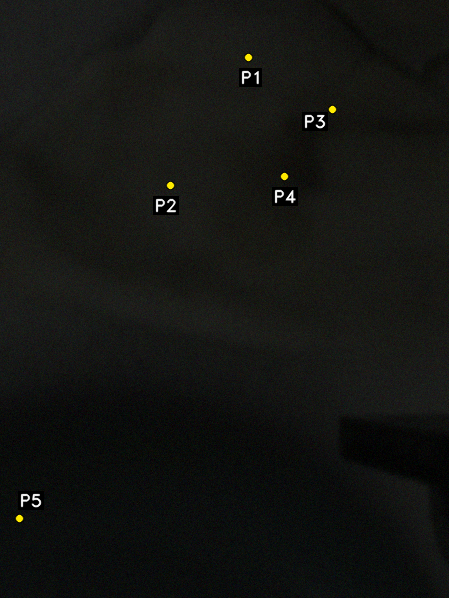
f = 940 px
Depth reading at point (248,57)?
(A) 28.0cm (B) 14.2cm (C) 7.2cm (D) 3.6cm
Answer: A
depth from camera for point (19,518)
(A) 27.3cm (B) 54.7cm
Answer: A
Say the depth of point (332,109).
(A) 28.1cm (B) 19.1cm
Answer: A
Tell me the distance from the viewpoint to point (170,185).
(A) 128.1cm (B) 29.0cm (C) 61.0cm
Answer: B
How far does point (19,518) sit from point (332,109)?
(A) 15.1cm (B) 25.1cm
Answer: A
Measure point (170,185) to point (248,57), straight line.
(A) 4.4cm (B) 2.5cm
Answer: A
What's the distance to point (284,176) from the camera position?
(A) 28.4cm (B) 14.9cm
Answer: A
